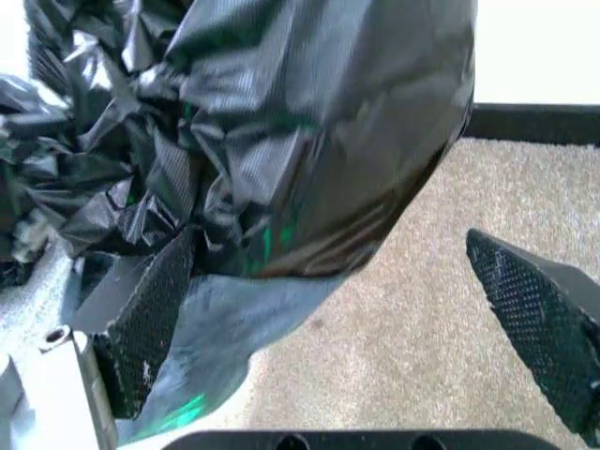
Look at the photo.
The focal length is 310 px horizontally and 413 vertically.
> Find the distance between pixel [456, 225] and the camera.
The depth is 17.9 inches.
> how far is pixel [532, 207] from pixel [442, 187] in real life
Looks like 4.7 inches.
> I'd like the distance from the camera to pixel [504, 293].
About 3.9 inches.
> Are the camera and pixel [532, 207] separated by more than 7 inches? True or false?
true
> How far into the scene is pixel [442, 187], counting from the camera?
I'd say 19.2 inches.
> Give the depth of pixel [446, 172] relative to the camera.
It's roughly 19.5 inches from the lens.
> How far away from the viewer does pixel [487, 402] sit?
That's 13.9 inches.
